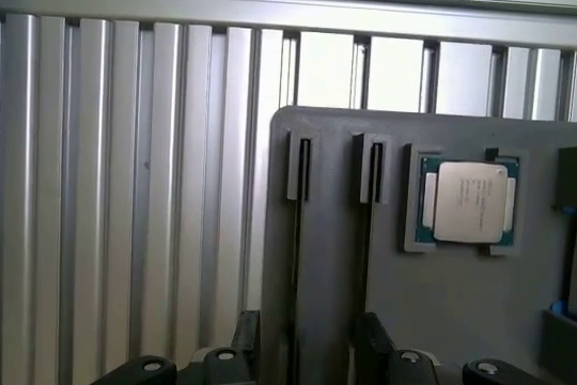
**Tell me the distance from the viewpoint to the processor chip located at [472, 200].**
22.1 cm

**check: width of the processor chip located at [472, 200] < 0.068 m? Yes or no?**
Yes

